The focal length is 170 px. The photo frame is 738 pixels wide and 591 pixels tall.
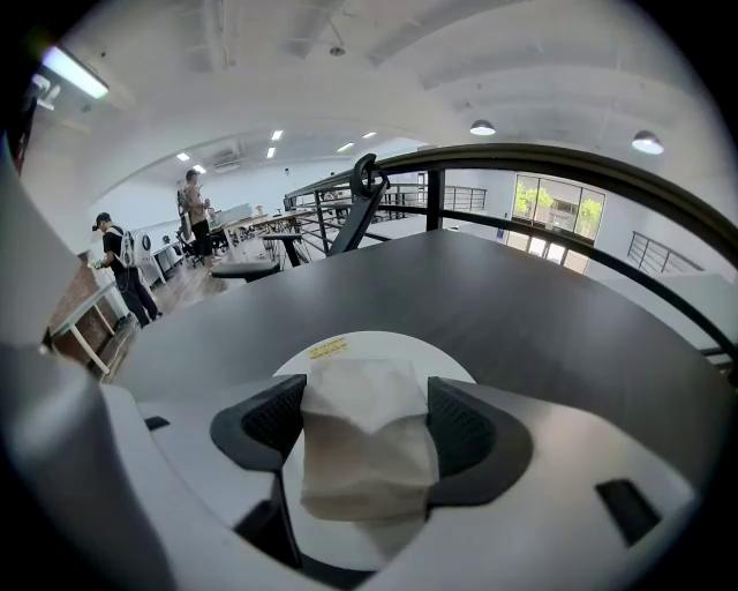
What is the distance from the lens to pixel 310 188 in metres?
1.57

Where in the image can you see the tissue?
(366, 461)

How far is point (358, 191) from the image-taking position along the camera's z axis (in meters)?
0.60

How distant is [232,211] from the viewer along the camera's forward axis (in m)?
2.46

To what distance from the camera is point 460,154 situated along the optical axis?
38.6 cm

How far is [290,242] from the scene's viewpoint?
100.4cm

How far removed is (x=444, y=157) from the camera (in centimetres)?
43.4

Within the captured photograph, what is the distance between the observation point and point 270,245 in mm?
3376
